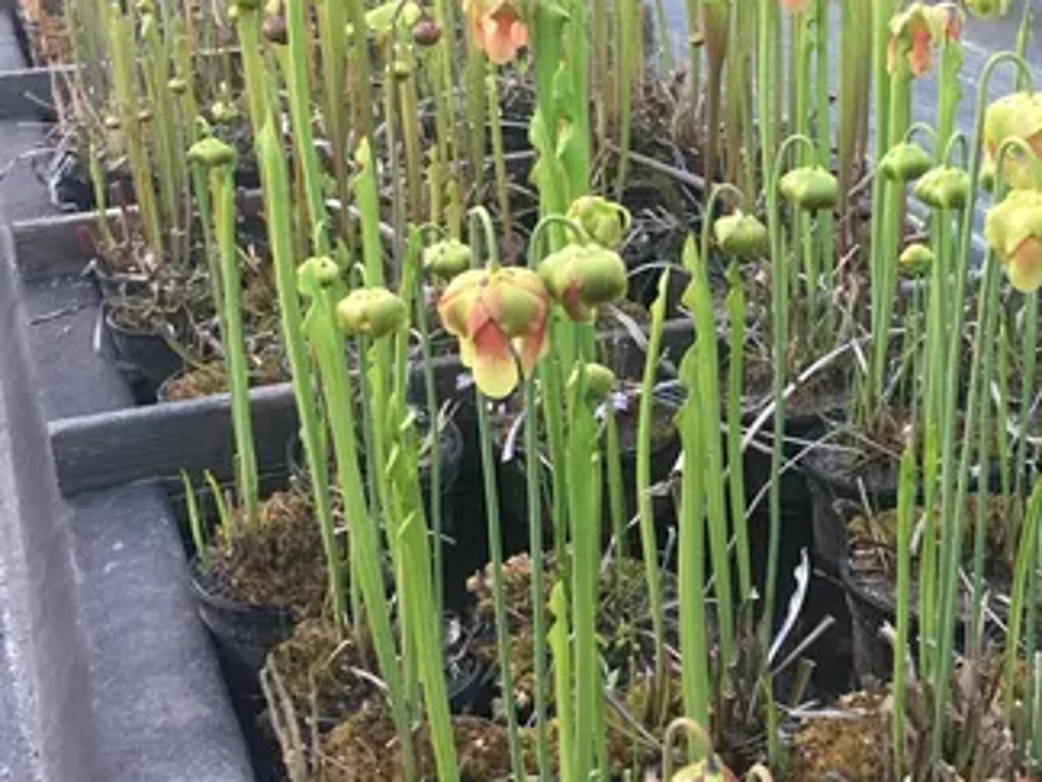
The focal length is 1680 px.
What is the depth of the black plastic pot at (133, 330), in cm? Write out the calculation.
Edges: (97, 271), (160, 399)
True size ≈ 20.9 cm
Size in the image = √((160 - 97)² + (399 - 271)²) = 143 px
Distance = focal length × true size / size in the image = 1680 × 20.9 / 143 = 245.5 cm
